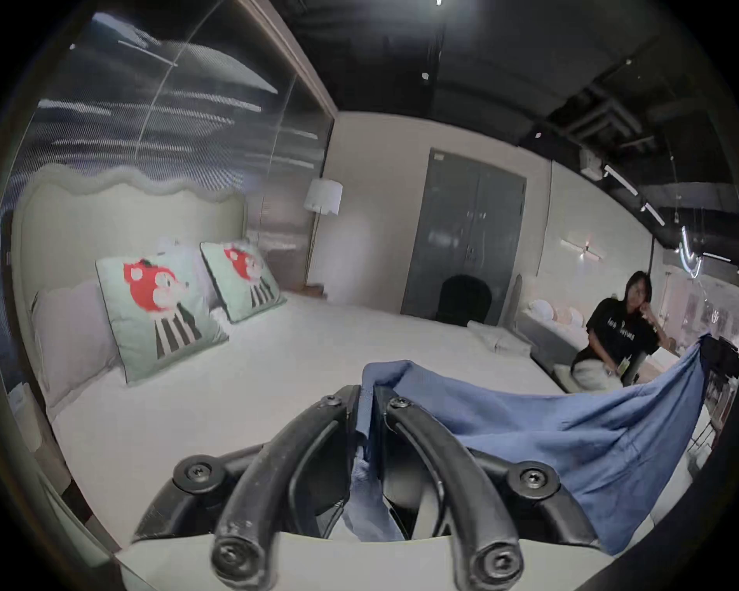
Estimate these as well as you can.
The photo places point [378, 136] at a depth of 2.54 m.
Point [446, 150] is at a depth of 2.46 m.
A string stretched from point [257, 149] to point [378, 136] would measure 1.86 m.
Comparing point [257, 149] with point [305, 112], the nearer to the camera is point [257, 149].
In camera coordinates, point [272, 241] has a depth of 1.97 m.
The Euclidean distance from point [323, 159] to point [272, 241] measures 1.54 m.
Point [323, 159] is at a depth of 2.65 m.
